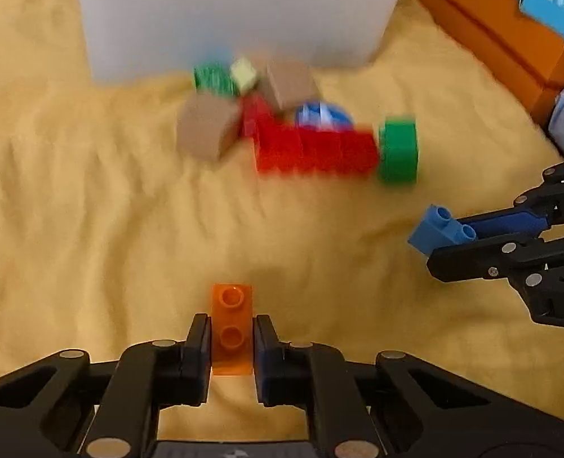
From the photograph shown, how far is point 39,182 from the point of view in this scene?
19.9cm

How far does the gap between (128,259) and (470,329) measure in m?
0.170

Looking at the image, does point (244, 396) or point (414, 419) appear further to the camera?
point (244, 396)

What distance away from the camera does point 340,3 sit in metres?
0.267

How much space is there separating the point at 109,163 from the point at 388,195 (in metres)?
0.161

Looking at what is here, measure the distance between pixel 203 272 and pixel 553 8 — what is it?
382mm

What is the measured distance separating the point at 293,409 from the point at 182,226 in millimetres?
103

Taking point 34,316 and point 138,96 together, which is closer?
point 34,316

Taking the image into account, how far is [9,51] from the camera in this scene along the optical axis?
270 mm

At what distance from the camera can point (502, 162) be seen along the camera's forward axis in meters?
0.287

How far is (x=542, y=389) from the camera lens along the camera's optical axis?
17.6 cm

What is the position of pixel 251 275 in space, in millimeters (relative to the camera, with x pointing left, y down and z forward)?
(14, 22, 194)

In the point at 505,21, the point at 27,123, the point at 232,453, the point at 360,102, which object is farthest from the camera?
the point at 505,21

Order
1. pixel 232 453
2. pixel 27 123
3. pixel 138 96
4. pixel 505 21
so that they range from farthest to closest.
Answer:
pixel 505 21, pixel 138 96, pixel 27 123, pixel 232 453

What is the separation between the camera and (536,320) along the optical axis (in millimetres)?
144

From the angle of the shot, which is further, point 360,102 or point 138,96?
point 360,102

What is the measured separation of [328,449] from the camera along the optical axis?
0.202 feet

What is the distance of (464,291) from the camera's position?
0.685ft

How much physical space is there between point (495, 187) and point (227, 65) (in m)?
0.205

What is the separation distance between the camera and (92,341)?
0.515 feet

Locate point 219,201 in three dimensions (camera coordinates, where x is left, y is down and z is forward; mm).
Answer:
(32, -14, 218)

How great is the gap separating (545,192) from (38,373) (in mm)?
229

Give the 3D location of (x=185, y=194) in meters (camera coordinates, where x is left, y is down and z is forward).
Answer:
(0.050, -0.018, 0.216)
